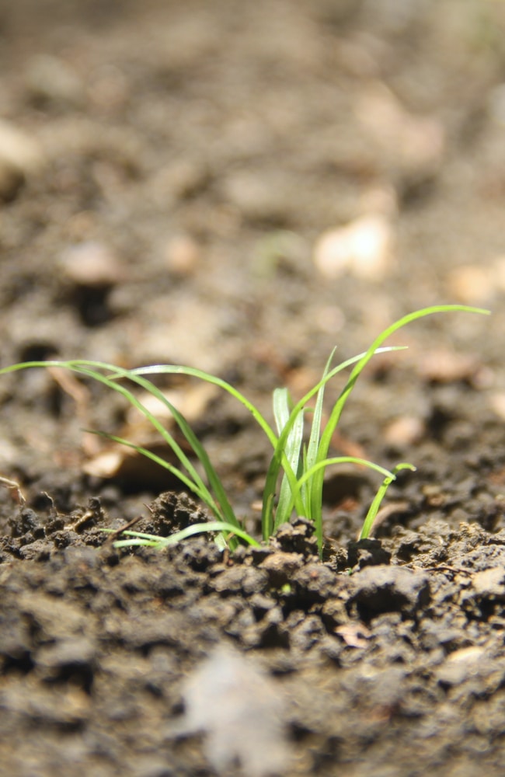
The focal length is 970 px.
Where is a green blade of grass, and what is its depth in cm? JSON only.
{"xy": [350, 386], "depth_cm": 19.7}
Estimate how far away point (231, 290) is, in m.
0.28
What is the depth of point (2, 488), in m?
0.22
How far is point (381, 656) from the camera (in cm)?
18.0
